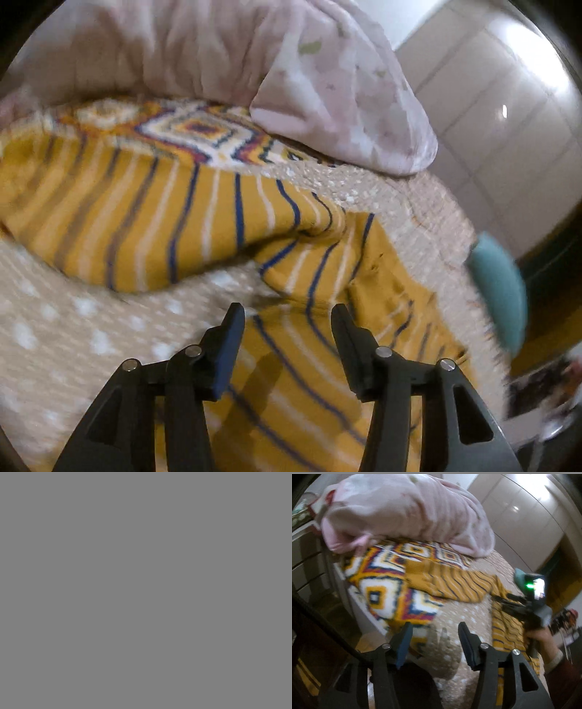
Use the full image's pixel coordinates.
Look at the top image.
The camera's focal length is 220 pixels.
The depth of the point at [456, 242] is 54.7 centimetres.
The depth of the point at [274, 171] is 23.8 centimetres.
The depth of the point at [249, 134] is 26.5 centimetres.
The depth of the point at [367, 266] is 20.0 centimetres.
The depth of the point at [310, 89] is 27.5 centimetres.
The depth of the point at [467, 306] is 35.2 centimetres.
